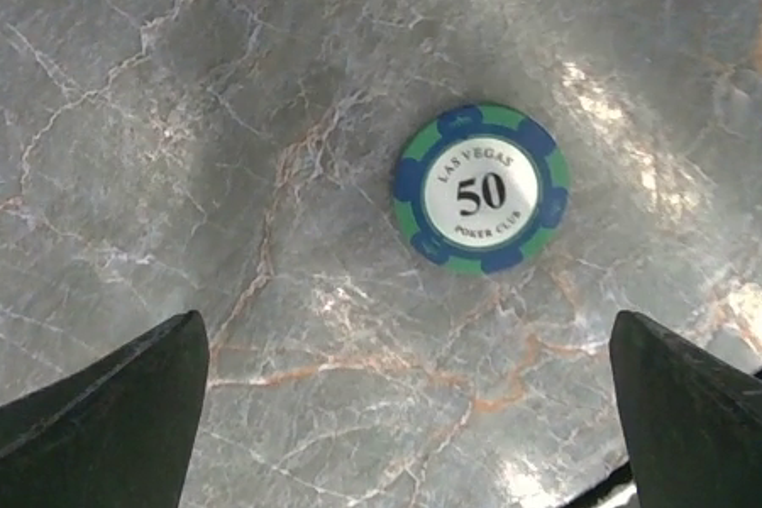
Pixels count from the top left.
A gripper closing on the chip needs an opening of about 4.0 centimetres.
